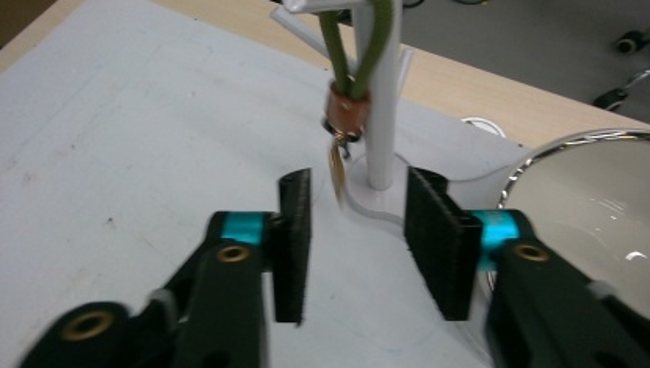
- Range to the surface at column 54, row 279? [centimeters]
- Looks like 30.8 centimeters.
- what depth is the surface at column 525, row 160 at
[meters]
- Depth: 0.190 meters.
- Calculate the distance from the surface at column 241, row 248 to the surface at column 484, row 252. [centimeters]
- They're about 5.5 centimeters apart.
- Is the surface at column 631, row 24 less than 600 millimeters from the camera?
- No
